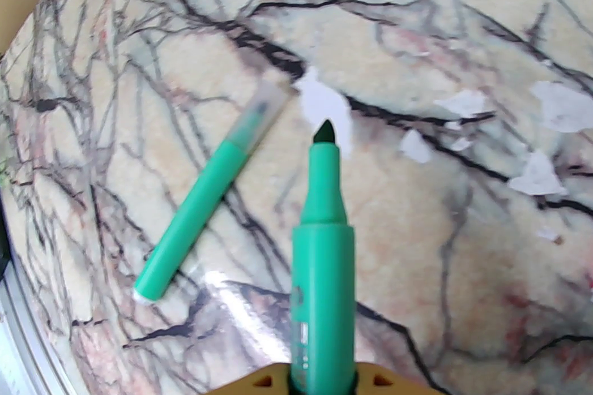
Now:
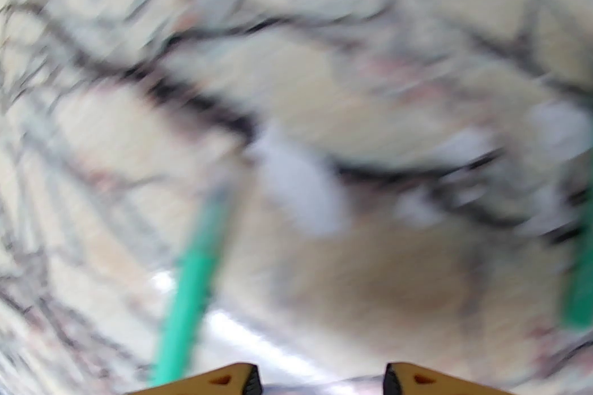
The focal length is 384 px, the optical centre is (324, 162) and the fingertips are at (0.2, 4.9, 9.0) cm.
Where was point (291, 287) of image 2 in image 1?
[295, 194]
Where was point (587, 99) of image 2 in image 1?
[590, 86]
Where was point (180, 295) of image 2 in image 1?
[201, 178]
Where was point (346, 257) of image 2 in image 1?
[348, 175]
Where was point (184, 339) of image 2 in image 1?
[193, 222]
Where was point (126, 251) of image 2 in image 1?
[177, 150]
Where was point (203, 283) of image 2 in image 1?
[228, 176]
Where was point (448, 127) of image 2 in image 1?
[453, 87]
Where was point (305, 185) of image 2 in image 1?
[327, 114]
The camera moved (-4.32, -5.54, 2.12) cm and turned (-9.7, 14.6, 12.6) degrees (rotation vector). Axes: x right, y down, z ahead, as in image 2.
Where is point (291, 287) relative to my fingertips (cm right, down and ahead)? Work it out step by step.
Same point in image 1: (295, 194)
Lens distortion: small
Without the rotation = (295, 194) rotated by (9.7, -14.6, -12.6) degrees = (194, 146)
Disparity in y = 146 - 287 = -141 px
Pixels from centre = 146 - 162 = -16 px
Depth = (focal length × move down - pixels from centre × move ahead) / disparity = (384 × (-5.54) - (-16) × 2.12) / (-141) = (-2127.36 - (-33.92)) / (-141) = -2093.44 / (-141) = 14.8 cm
Right of the camera ≈ -1.3 cm
Down from the camera ≈ 5.1 cm
Offset = (right, down, depth) - fingertips = (-1.3, 5.1, 14.8) - (0.2, 4.9, 9.0) = (-1.5, 0.2, 5.8) cm
Would closing now pinch that exact spot? no
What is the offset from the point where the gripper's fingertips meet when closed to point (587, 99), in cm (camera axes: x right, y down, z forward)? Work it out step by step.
Same point in image 1: (590, 86)
Lens distortion: small
Without the rotation = (590, 86) rotated by (9.7, -14.6, -12.6) degrees = (448, -14)
Disparity in x = 448 - 587 = -139 px
Pixels from centre = 448 - 324 = 124 px
Depth = (focal length × move right - pixels from centre × move ahead) / disparity = (384 × (-4.32) - 124 × 2.12) / (-139) = (-1658.88 - 262.88) / (-139) = -1921.76 / (-139) = 13.8 cm
Right of the camera ≈ 11.8 cm
Down from the camera ≈ -2.9 cm
Offset = (right, down, depth) - fingertips = (11.8, -2.9, 13.8) - (0.2, 4.9, 9.0) = (11.6, -7.8, 4.8) cm
Would closing now pinch that exact spot? no
